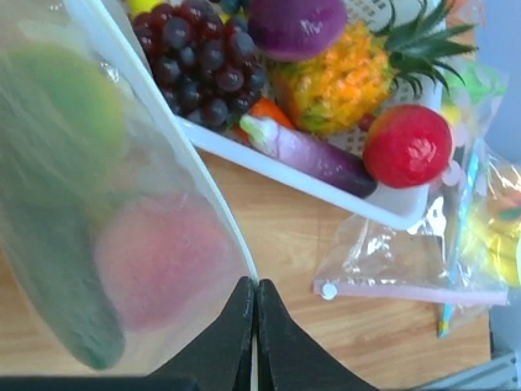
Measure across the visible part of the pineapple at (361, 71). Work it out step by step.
True size ≈ 19.0 cm
Endpoints: (283, 108), (463, 24)
Size in the image = √((463 − 283)² + (108 − 24)²) = 199 px
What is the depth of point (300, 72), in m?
0.414
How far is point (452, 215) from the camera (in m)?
0.579
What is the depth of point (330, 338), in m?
0.523
